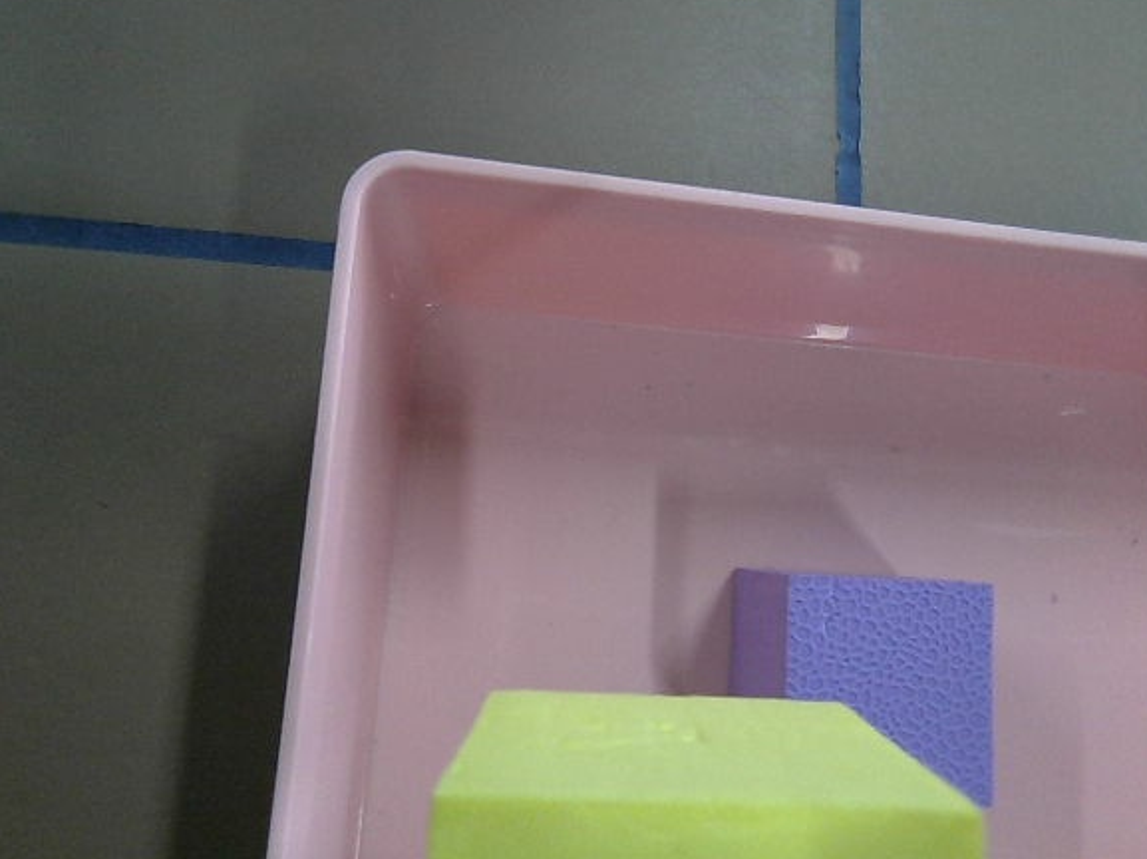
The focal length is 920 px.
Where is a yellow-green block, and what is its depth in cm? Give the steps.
Location: (571, 792)
Opposite edges: (436, 792), (959, 792)
Size in the image = 959 - 436 = 523 px
Actual size ~ 6.1 cm
Depth = focal length * actual size / size in the image = 920 * 6.1 / 523 = 10.7 cm
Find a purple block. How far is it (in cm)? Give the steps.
Location: (899, 649)
Opposite edges: (731, 681), (991, 694)
Size in the image = sqrt((991 - 731)**2 + (694 - 681)**2) = 260 px
Actual size ~ 7.9 cm
Depth = focal length * actual size / size in the image = 920 * 7.9 / 260 = 28.0 cm
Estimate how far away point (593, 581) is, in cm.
31.2
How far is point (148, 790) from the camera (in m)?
0.286
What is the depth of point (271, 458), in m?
0.304
